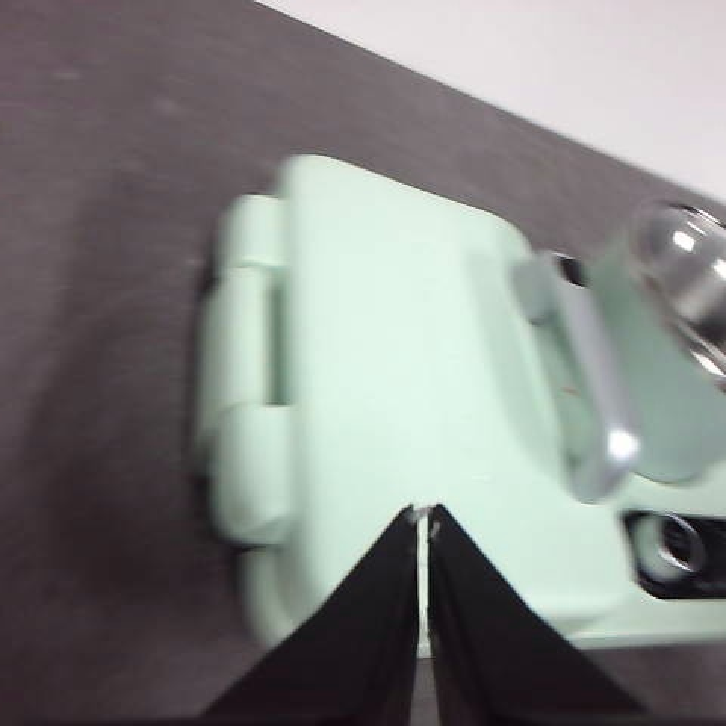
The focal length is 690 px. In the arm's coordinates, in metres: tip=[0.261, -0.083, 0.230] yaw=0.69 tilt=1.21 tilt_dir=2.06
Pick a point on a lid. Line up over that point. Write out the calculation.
Lid: at (722, 291)
Where the gripper would land: below the picture
Offset right in the picture ≈ 0.219 m
Offset up in the picture ≈ 0.248 m
Picture right, in the arm's axes = (cos(yaw), sin(yaw)) = (cos(0.69), sin(0.69)) = (0.771, 0.637)
Picture up, in the arm's axes = (-sin(yaw), cos(yaw)) = (-0.637, 0.771)
Move = offset right · picture right + offset up · picture up = 0.219 · (0.771, 0.637) + 0.248 · (-0.637, 0.771) = (0.011, 0.331) m
New position = tip + move = (0.261, -0.083) + (0.011, 0.331) = (0.272, 0.248) m
Length of the move = √(0.011² + 0.331²) = 0.331 m
Lined up before moving (within 0.02 m)? 0.331 ≥ 0.02, so no
